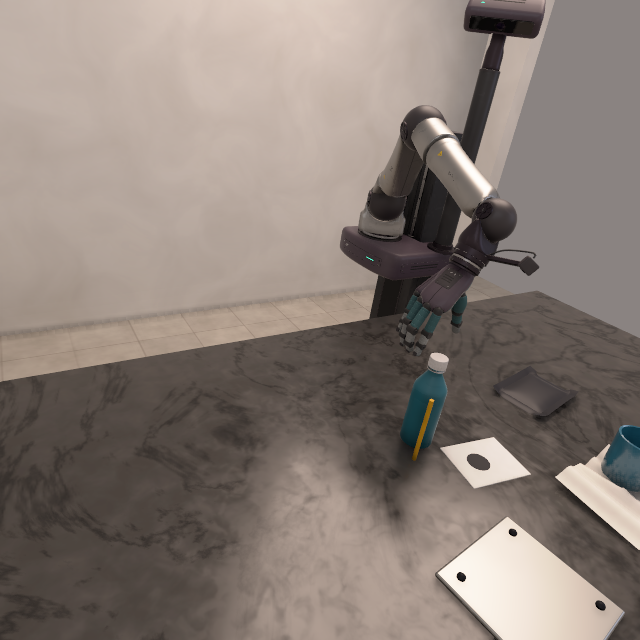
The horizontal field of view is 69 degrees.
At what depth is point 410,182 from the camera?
122.3 cm

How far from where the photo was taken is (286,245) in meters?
2.954

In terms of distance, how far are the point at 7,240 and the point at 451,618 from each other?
2358mm

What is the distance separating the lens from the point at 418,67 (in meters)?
2.874

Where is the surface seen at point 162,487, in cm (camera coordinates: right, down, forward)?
(-23.6, 25.1, 69.0)

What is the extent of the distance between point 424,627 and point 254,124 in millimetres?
2453

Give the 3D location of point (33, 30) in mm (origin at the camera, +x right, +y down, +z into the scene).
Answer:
(-1151, -1163, 1852)

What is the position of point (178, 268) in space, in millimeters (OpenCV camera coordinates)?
(-809, -294, 2637)

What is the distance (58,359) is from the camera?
7.215 ft

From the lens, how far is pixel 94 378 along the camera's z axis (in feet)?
2.944

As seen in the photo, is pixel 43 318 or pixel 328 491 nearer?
pixel 328 491

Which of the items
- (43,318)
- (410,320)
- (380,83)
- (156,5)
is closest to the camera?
(410,320)

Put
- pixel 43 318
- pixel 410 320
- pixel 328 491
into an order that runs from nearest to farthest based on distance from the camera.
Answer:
pixel 328 491 < pixel 410 320 < pixel 43 318

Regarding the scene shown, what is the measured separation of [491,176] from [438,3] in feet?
3.489

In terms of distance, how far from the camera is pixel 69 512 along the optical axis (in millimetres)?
631

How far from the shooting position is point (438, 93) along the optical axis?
304.4cm

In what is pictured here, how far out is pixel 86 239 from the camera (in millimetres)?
2309

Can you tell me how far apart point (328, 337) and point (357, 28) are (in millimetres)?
2165

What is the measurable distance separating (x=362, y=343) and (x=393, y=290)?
45.3cm

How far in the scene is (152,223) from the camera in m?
2.446

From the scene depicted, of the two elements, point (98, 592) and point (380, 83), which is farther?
point (380, 83)

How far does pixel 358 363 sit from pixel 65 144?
1.826m

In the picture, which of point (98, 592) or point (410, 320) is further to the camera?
point (410, 320)
